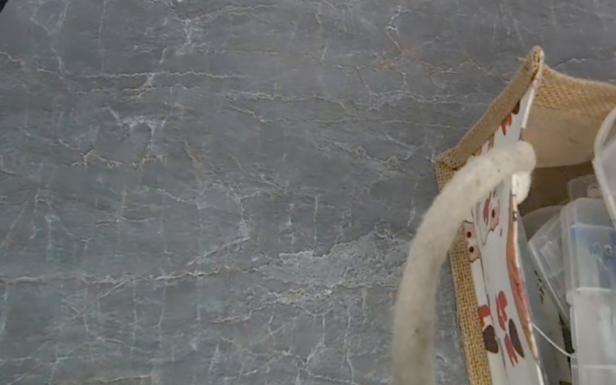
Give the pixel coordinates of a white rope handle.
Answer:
(413, 329)

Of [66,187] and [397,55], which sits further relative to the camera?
[397,55]

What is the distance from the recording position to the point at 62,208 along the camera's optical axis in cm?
35.2

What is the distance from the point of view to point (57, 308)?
0.339 meters

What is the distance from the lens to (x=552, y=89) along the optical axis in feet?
0.737

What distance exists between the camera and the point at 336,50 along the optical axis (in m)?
0.381

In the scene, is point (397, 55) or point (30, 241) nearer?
point (30, 241)

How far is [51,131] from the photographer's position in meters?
0.364

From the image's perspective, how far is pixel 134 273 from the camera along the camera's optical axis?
13.52 inches

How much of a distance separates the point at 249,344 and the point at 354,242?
7.9 centimetres

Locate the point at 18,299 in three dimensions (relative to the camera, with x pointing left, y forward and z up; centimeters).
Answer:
(14.7, 34.0, -4.9)

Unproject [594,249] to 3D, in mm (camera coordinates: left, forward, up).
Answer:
(-151, 261, -30)

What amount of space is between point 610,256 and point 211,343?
0.733ft

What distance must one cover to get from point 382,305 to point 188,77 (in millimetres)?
188

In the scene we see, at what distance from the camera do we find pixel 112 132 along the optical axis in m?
0.364

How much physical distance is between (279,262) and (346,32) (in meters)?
0.159

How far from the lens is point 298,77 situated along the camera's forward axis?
0.375 m
